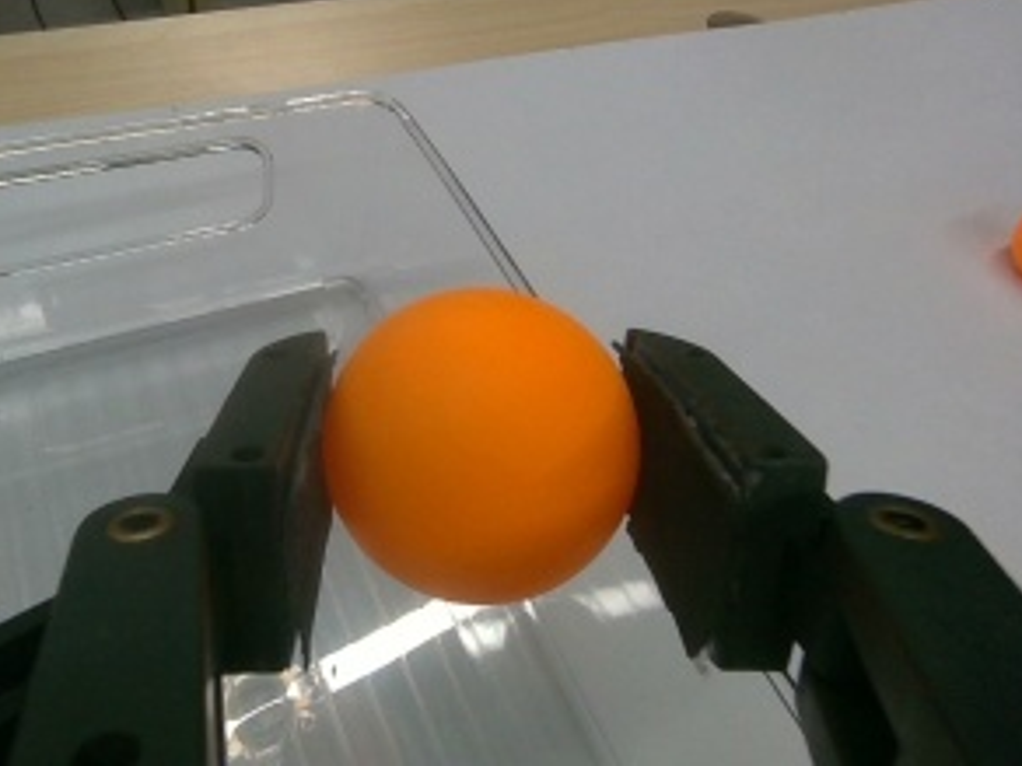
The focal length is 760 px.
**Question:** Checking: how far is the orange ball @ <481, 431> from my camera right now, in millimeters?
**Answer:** Approx. 77 millimeters.

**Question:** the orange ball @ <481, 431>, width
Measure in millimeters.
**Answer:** Approx. 35 millimeters.

